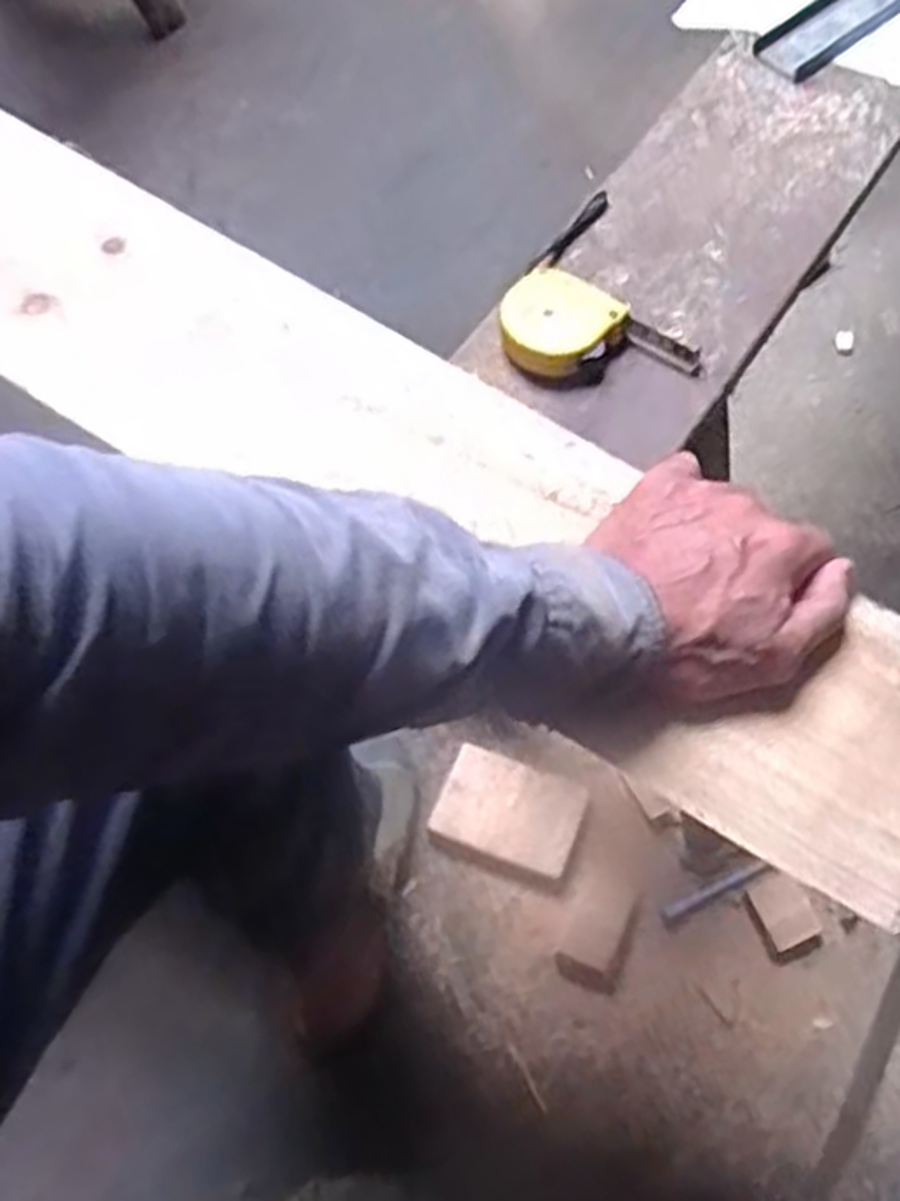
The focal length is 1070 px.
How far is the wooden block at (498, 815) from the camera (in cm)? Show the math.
Endpoints: (439, 791), (577, 842)
True size ≈ 12.5 cm
Size in pixels = √((577 - 439)² + (842 - 791)²) = 147 px
Depth = focal length × true size / size in pixels = 1070 × 12.5 / 147 = 91.0 cm
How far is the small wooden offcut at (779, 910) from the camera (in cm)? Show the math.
Endpoints: (767, 873), (803, 952)
True size ≈ 7.1 cm
Size in pixels = √((803 - 767)² + (952 - 873)²) = 87 px
Depth = focal length × true size / size in pixels = 1070 × 7.1 / 87 = 87.3 cm
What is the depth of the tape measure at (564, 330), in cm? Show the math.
Endpoints: (497, 313), (629, 313)
True size ≈ 6.9 cm
Size in pixels = 629 - 497 = 132 px
Depth = focal length × true size / size in pixels = 1070 × 6.9 / 132 = 55.9 cm
